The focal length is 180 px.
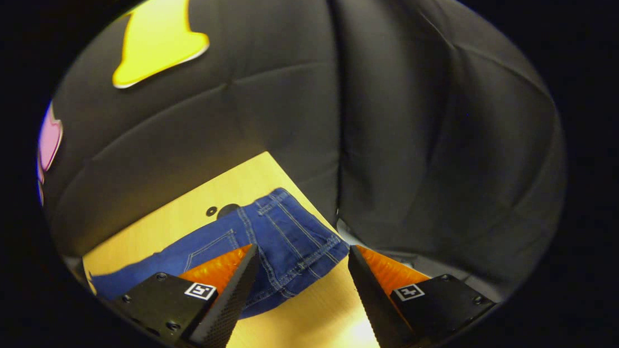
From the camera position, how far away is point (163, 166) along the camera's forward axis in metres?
0.283

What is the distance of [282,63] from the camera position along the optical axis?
30.4 centimetres

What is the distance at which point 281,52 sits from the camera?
281 millimetres

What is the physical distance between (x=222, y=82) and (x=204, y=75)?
39 mm

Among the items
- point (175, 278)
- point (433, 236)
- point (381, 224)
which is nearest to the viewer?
point (175, 278)

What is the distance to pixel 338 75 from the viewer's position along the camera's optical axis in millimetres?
407

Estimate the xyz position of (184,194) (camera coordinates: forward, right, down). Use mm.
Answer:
(364, -310, 57)

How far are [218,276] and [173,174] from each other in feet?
1.122

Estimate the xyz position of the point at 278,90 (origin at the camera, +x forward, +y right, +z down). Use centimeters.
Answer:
(34.5, -6.5, -20.5)

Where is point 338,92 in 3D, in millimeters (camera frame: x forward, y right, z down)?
(445, 82, -256)

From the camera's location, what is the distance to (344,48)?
340mm

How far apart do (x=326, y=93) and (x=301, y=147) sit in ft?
0.602

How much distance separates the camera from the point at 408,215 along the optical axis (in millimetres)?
494

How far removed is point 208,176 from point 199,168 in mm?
36

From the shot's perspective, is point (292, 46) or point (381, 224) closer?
point (292, 46)

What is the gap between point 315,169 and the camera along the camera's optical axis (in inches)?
22.38

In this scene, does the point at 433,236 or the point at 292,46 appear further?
the point at 433,236

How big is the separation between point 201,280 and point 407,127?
457 millimetres

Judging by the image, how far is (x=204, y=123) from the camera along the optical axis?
0.957ft

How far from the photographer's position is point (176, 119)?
247mm

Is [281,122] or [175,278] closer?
[175,278]

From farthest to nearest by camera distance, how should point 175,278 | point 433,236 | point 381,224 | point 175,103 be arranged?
1. point 381,224
2. point 433,236
3. point 175,103
4. point 175,278
